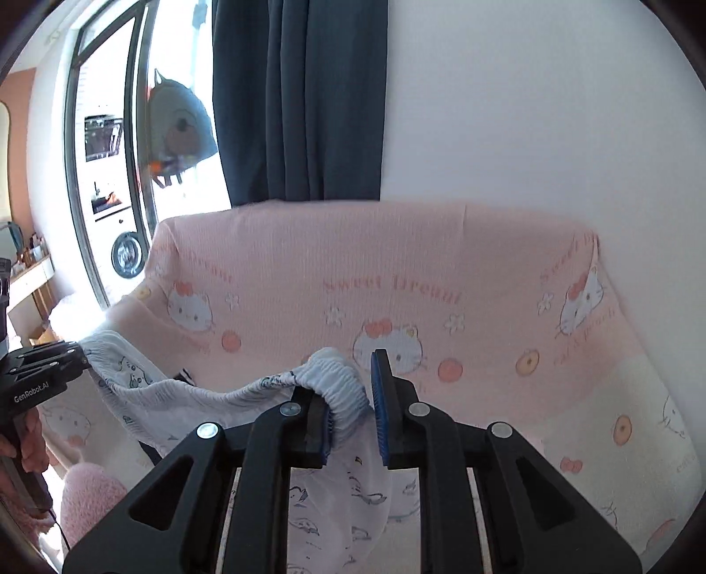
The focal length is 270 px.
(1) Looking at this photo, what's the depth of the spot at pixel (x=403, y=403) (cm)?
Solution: 8.3
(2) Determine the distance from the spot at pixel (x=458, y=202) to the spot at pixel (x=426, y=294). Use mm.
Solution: 226
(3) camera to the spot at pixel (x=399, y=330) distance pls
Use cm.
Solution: 66.1
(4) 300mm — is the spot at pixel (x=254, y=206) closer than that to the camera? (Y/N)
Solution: N
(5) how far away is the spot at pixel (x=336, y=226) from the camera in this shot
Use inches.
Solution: 23.3
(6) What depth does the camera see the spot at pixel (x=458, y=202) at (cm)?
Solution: 55.7
